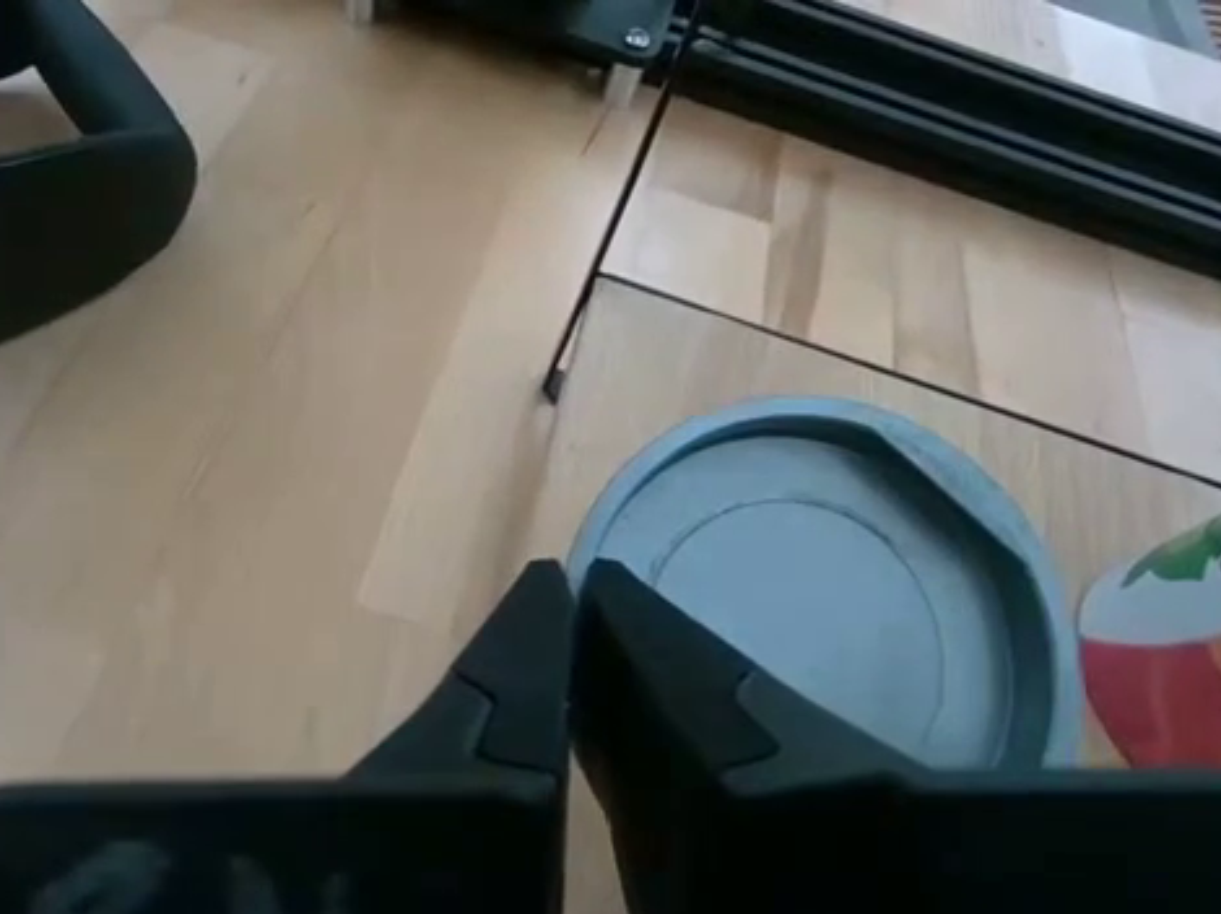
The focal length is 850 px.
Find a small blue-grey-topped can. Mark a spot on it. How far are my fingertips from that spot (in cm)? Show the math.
Where the fingertips would meet: pixel (584, 611), depth ≈ 10.9 cm
Small blue-grey-topped can: pixel (806, 520), depth ≈ 11.9 cm
Forward = object depth - fingertip depth = 11.9 - 10.9 = 1.0 cm
Right of the fingertips ≈ 3.2 cm
Down from the fingertips ≈ -1.1 cm
Straight-line distance = √(forward² + right² + down²) = √(1.0² + 3.2² + (-1.1)²) = 3.5 cm
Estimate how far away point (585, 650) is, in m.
0.09
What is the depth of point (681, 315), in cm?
21.5
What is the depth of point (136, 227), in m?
0.23
